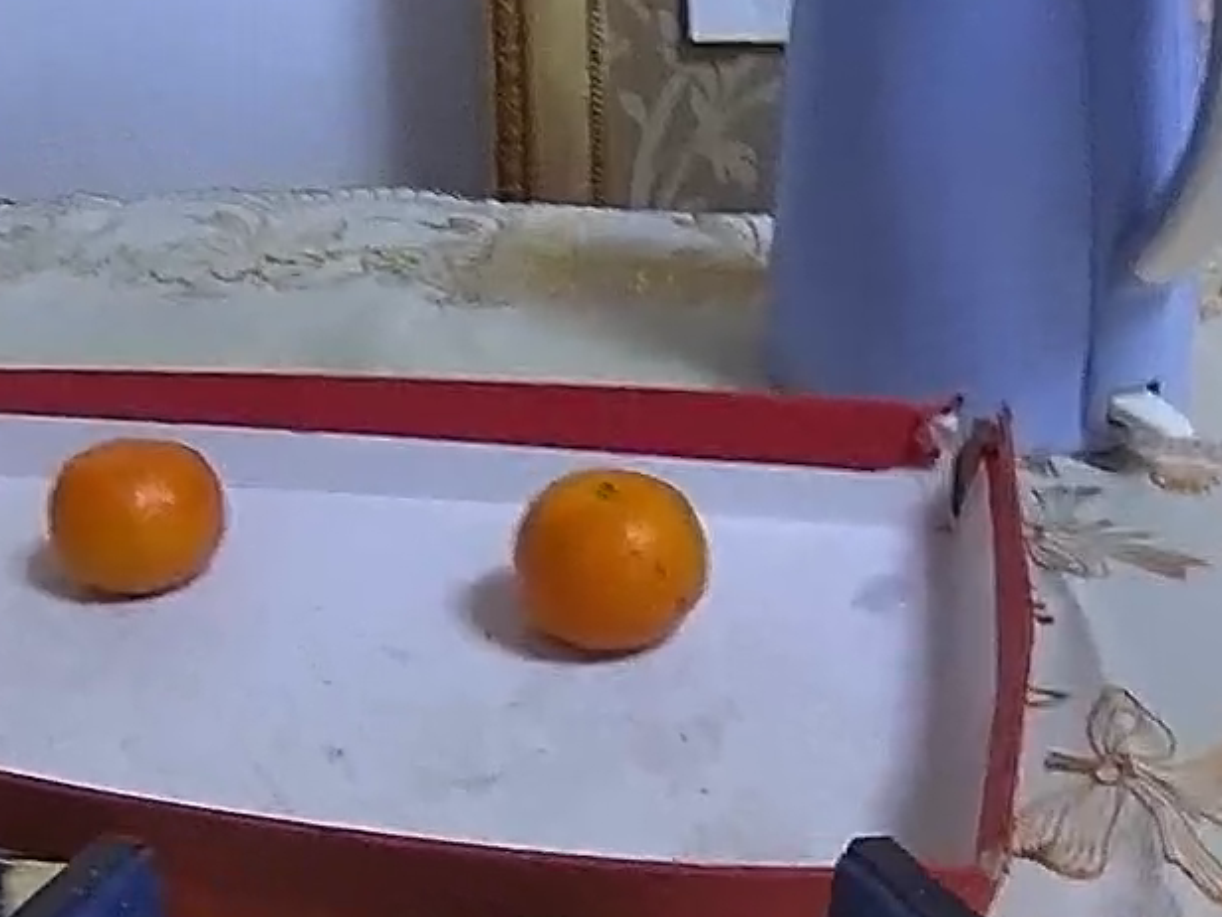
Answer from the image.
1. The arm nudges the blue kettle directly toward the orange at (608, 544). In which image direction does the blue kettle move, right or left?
left
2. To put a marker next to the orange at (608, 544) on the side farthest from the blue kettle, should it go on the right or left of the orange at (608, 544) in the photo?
left
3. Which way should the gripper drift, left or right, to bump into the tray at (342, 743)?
left
